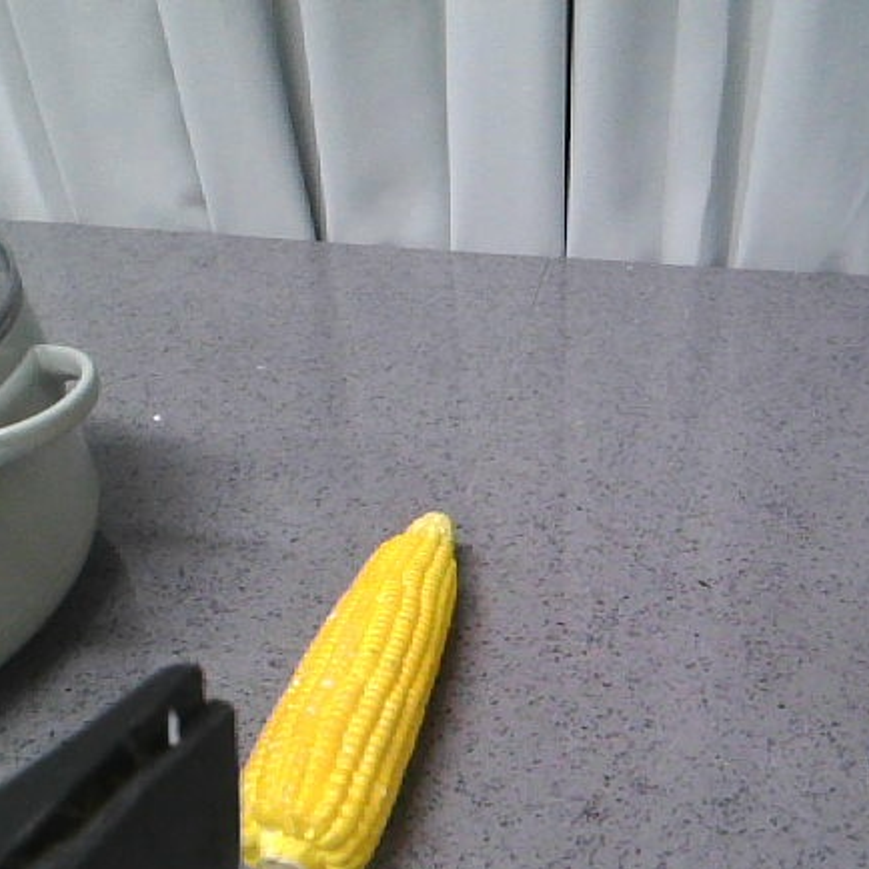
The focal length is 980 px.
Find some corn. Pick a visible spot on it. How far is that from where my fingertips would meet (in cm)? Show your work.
Where the fingertips would meet: at (557, 728), depth: about 11.7 cm
Corn: at (361, 701), depth: about 34.2 cm
Ahead = object depth - fingertip depth = 34.2 - 11.7 = 22.5 cm
Right of the fingertips: about -6.2 cm
Down from the fingertips: about 5.3 cm
Total distance = sqrt(ahead^2 + right^2 + down^2) = sqrt(22.5^2 + (-6.2)^2 + 5.3^2) = 23.9 cm
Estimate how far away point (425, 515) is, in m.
0.453
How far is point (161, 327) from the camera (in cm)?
66.2
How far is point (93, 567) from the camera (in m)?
0.466
